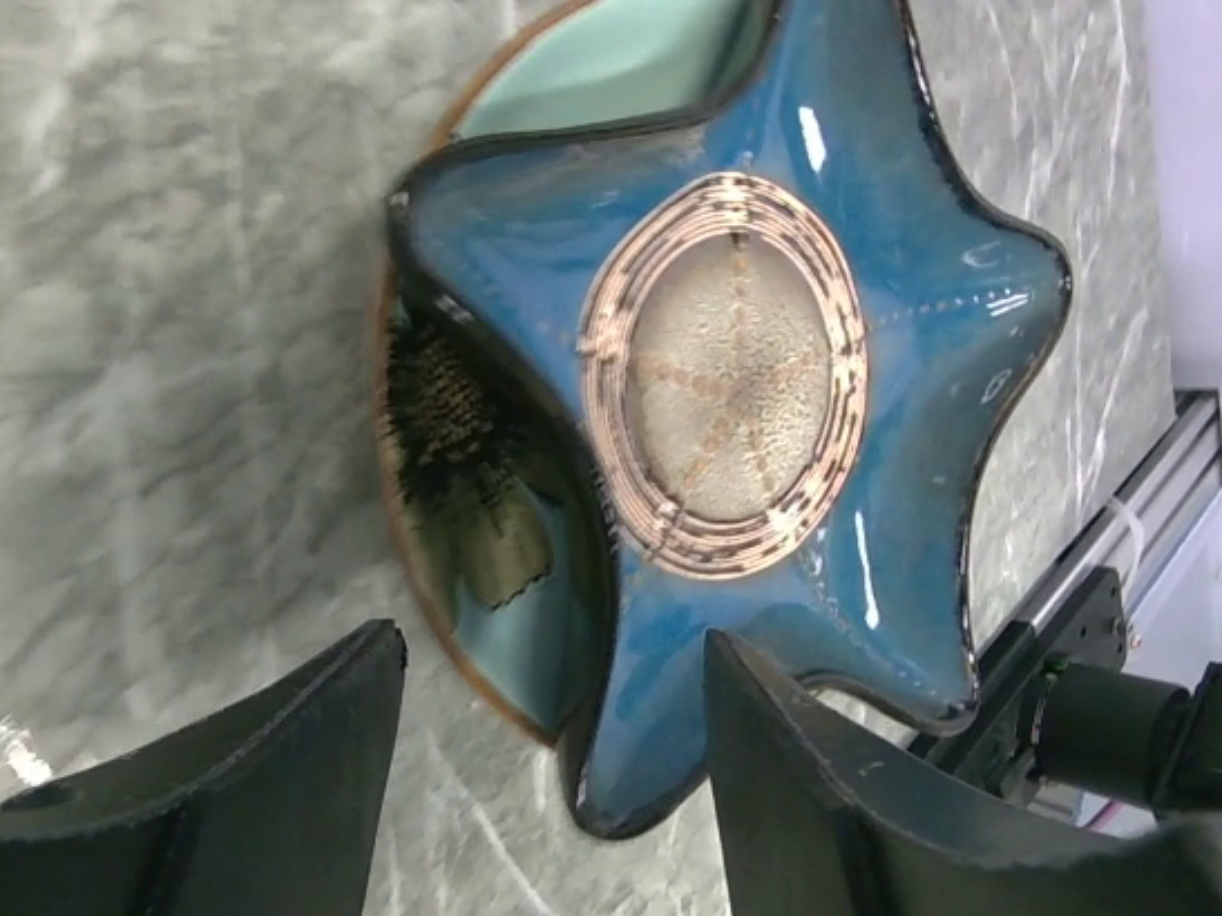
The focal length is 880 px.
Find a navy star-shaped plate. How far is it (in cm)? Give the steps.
Pixel: (776, 322)
Opposite edges: (680, 113), (874, 703)
Apparent size = √((874 − 680)² + (703 − 113)²) = 621 px
True size ≈ 15.7 cm
Distance from the camera = focal length × true size / apparent size = 880 × 15.7 / 621 = 22.2 cm
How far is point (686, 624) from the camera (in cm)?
22.4
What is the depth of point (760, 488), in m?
0.243
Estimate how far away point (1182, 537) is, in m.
0.573
